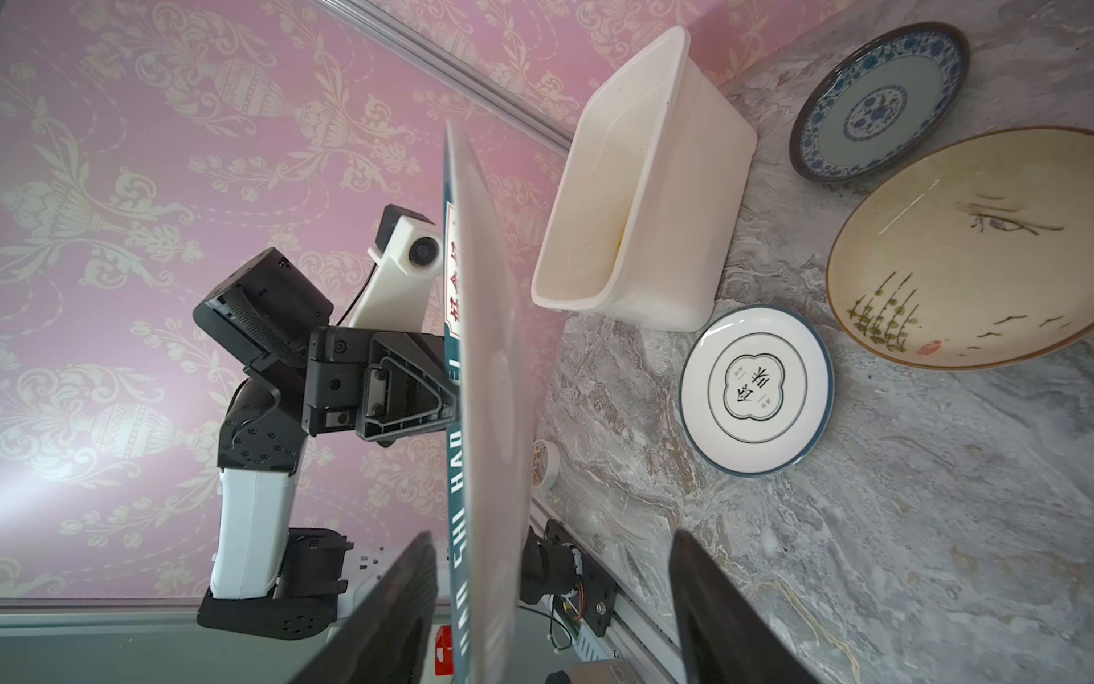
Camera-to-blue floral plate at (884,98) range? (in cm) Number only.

39.8

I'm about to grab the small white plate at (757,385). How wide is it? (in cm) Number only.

17.3

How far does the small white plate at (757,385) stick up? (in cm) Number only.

1.5

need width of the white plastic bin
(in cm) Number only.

27.1

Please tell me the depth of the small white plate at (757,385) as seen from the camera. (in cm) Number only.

43.2

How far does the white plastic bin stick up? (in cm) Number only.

18.0

